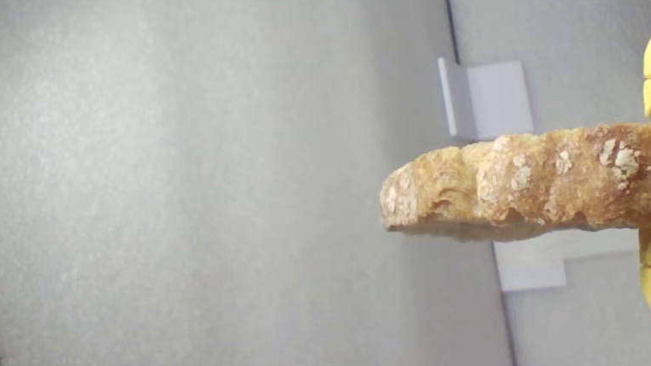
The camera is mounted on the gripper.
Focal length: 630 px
What's the camera depth reading for pixel 302,50?
A. 28.0 cm
B. 59.7 cm
C. 127.3 cm
D. 271.6 cm
-> B
Depth to pixel 626,38, please.
A. 129.3 cm
B. 68.6 cm
-> B
What's the as-the-crow-flies distance from pixel 626,38 to pixel 419,279?
A. 34.1 cm
B. 56.1 cm
-> A
Along the viewing direction, how far away is pixel 509,348?
A. 129.5 cm
B. 14.5 cm
C. 30.1 cm
D. 62.5 cm
-> D
how far away is pixel 598,304 from the camera in this shot
A. 115.7 cm
B. 63.6 cm
-> B
How far is pixel 598,304 away from pixel 454,60?
A. 28.4 cm
B. 41.2 cm
-> A
Guess how far pixel 350,262 is from the lens.
A. 467.5 cm
B. 233.5 cm
C. 58.2 cm
D. 116.6 cm
-> C
Distance of pixel 302,50 relative to pixel 350,262?
A. 31.5 cm
B. 20.1 cm
-> B
